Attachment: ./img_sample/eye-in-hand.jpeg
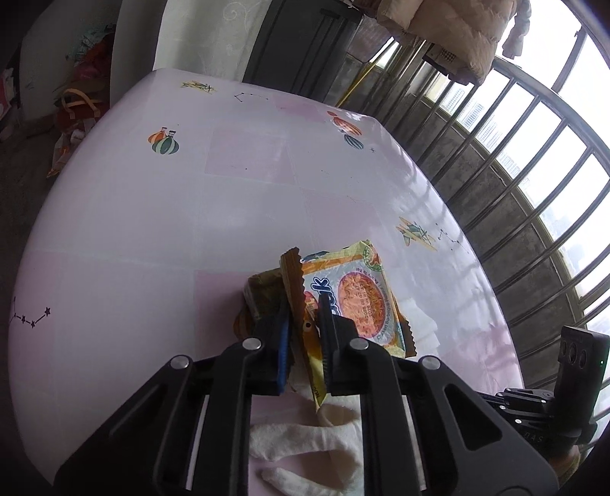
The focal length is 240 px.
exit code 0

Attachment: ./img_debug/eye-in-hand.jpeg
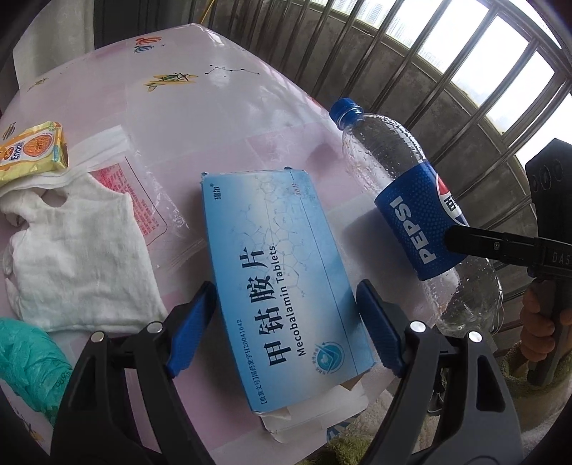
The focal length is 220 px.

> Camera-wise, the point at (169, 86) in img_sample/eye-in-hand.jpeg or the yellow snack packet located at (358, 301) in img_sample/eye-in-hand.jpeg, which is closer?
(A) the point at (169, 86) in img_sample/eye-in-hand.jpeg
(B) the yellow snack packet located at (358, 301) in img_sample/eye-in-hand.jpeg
B
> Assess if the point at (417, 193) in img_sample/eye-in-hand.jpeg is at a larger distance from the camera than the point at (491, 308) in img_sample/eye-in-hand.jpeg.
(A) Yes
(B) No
A
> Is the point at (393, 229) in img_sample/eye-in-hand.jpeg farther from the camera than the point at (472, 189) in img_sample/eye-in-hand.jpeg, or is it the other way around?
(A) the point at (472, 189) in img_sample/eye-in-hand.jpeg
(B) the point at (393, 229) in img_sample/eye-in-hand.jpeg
A
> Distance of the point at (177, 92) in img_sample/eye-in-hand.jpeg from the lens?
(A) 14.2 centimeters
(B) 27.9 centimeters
B
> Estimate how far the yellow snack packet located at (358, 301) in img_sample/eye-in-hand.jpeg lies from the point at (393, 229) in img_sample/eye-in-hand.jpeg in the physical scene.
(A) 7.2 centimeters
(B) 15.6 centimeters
B
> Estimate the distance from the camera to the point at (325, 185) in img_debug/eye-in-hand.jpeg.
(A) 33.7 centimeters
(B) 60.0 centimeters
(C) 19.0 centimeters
C
